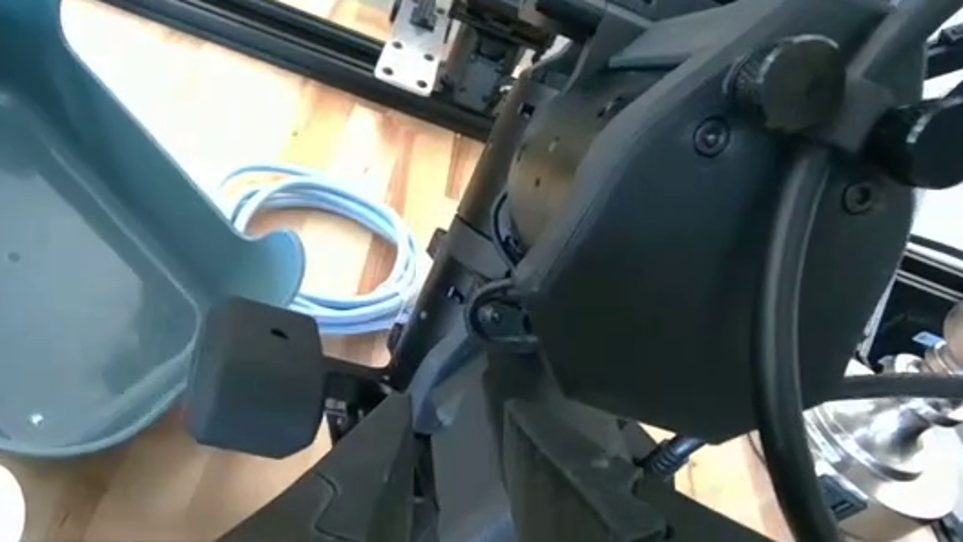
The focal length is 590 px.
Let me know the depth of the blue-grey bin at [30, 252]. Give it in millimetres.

The depth of the blue-grey bin at [30, 252] is 295mm.

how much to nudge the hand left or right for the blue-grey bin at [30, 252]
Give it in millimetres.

Centering the tool tip on the blue-grey bin at [30, 252] calls for a sideways translation of 200mm left.

